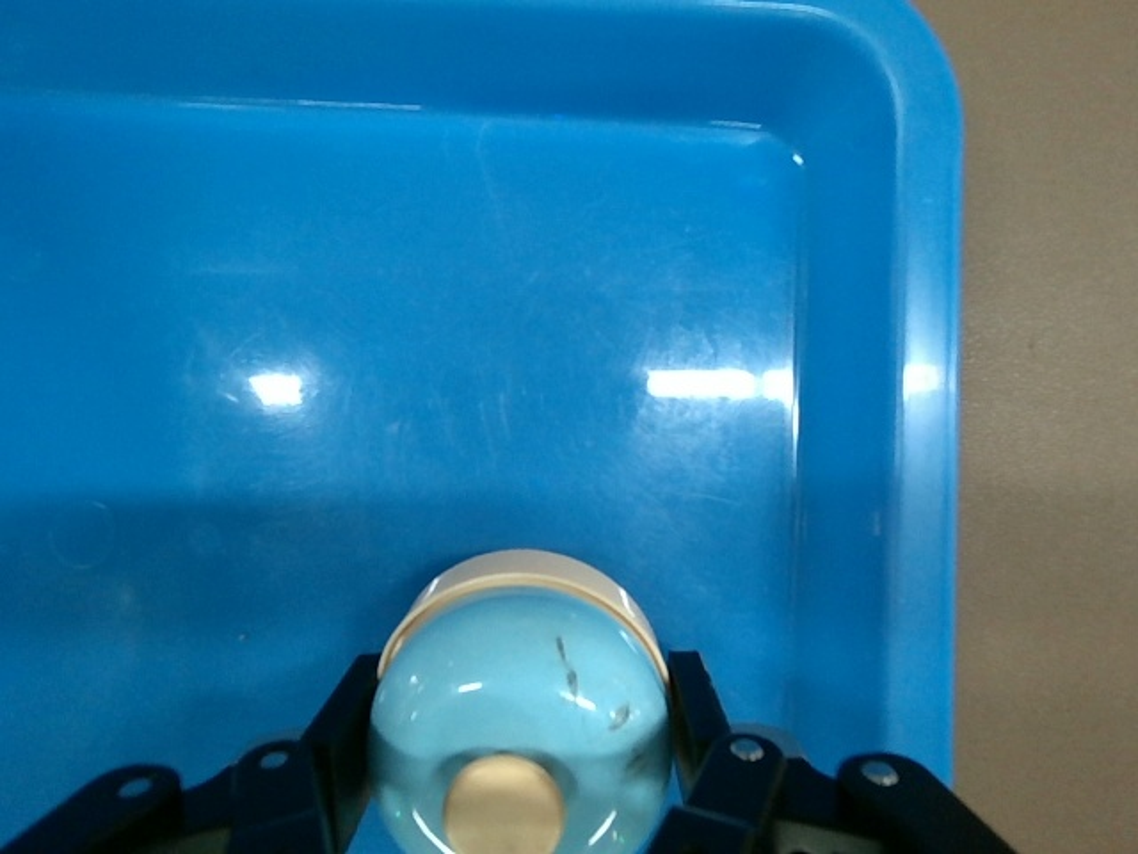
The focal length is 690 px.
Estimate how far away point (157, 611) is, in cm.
16.5
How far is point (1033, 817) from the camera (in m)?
0.167
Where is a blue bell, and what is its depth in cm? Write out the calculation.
Position in the image: (520, 710)
Opposite edges: (372, 701), (671, 701)
Apparent size = 671 - 372 = 299 px
Real size ≈ 5.6 cm
Depth = focal length * real size / apparent size = 690 * 5.6 / 299 = 12.9 cm
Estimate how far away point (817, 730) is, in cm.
15.5
